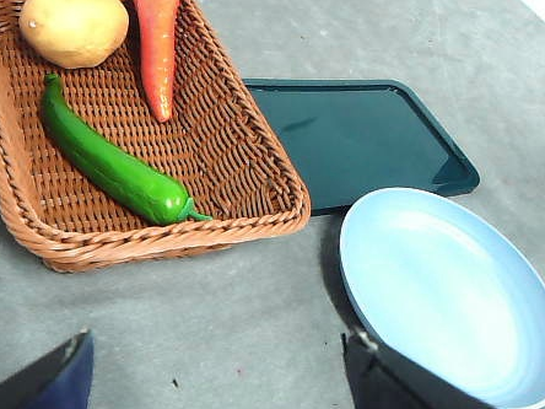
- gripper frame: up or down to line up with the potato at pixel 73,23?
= up
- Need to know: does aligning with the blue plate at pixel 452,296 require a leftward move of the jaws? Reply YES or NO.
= NO
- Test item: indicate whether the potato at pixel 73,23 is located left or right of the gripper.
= left
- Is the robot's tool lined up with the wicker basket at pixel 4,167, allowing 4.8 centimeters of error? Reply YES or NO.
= NO
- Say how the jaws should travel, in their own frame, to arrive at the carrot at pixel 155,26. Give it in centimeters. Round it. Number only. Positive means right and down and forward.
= (-5, -7, 36)
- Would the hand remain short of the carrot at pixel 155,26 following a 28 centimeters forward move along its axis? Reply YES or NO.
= YES
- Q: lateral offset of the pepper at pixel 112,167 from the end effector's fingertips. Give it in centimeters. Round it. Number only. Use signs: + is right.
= -7
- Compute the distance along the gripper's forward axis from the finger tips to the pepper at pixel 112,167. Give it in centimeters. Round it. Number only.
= 24
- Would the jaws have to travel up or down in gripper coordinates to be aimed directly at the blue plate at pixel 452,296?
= down
